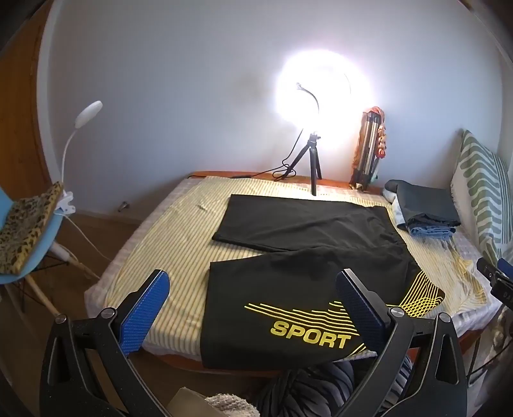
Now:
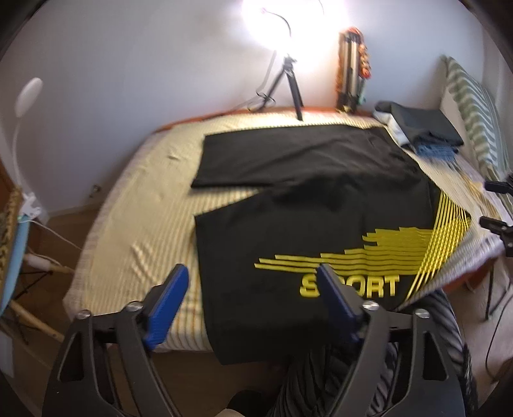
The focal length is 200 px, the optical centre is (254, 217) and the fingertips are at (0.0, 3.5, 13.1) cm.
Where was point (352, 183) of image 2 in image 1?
[335, 260]
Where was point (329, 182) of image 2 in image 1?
[317, 257]
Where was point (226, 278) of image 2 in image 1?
[223, 310]
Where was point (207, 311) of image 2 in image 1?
[204, 328]
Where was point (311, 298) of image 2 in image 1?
[278, 336]
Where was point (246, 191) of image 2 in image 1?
[252, 252]
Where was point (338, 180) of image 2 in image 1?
[324, 256]
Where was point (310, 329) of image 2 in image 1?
[272, 356]
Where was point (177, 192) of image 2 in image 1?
[201, 239]
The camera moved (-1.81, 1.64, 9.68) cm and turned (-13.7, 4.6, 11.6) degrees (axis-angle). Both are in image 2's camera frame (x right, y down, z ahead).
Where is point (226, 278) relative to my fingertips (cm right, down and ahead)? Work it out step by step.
Match in image 1: (223, 310)
Lens distortion: too large to triangulate
Depth by eye ≈ 20.6 cm
Right of the camera ≈ -3.0 cm
Down from the camera ≈ 6.6 cm
From the fingertips = (right, down, depth) - fingertips = (-3.0, 6.6, 20.6) - (0.0, 3.5, 13.1) = (-3.0, 3.1, 7.5) cm
Between the fingers? no
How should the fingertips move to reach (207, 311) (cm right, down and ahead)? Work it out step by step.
Match in image 1: (204, 328)
Lens distortion: too large to triangulate
Depth by eye ≈ 18.3 cm
Right of the camera ≈ -4.8 cm
Down from the camera ≈ 9.6 cm
From the fingertips = (right, down, depth) - fingertips = (-4.8, 9.6, 18.3) - (0.0, 3.5, 13.1) = (-4.8, 6.1, 5.2) cm
Between the fingers? no
